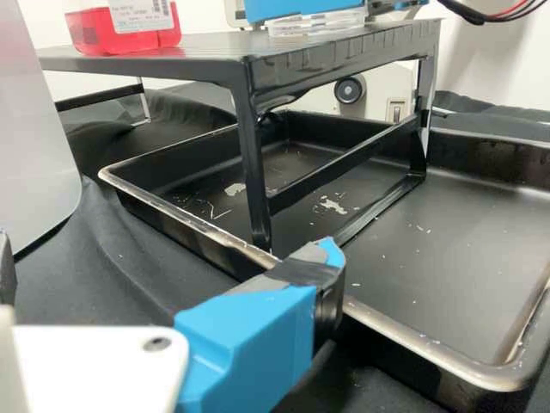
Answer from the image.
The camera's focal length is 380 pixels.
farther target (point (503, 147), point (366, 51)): point (503, 147)
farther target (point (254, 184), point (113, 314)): point (113, 314)
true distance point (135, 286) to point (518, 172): 35 cm
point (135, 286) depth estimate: 26 cm
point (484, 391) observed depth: 15 cm
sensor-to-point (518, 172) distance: 36 cm
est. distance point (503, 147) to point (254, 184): 27 cm
